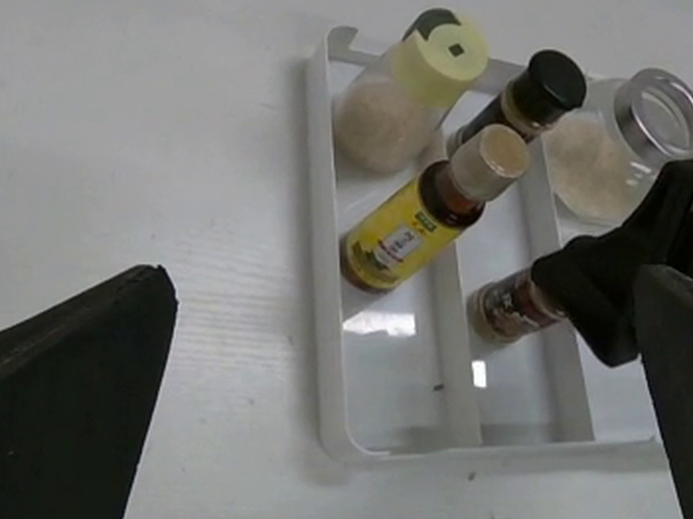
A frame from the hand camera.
measured fingertip distance to the tray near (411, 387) - 308 millimetres
left/right shift for the bottle near (393, 243) - 14 millimetres left
gripper advance needed to reach the bottle near (393, 243) - 158 millimetres
